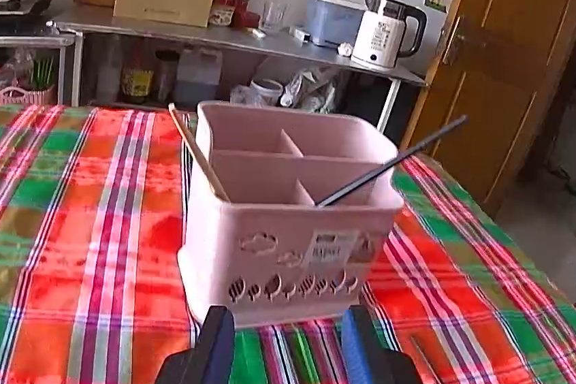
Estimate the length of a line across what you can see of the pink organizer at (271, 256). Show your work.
Real size ≈ 17.1 cm
Edge pixels: (280, 321), (303, 111)
Apparent size = sqrt((303 - 280)^2 + (321 - 111)^2) = 211 px
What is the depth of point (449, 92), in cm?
141.3
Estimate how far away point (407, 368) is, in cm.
8.7
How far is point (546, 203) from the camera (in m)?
2.86
